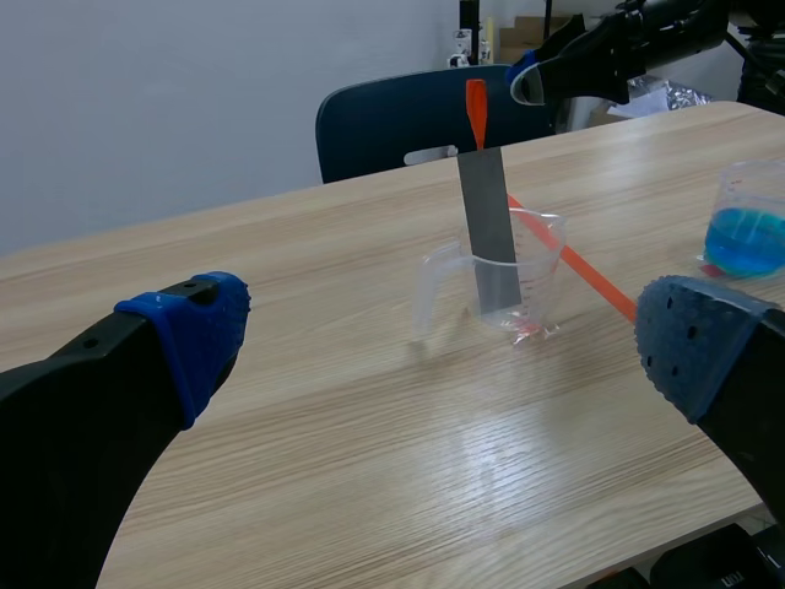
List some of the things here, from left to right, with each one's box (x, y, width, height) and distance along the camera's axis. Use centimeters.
1. dark blue chair: [316, 65, 237, 118], 85.2 cm
2. clear plastic measuring cup: [413, 209, 152, 128], 40.2 cm
3. orange plastic stick: [466, 80, 22, 70], 41.2 cm
4. orange plastic stick: [508, 195, 129, 128], 52.4 cm
5. blue liquid: [705, 209, 80, 67], 46.9 cm
6. clear plastic measuring cup: [705, 161, 80, 116], 46.5 cm

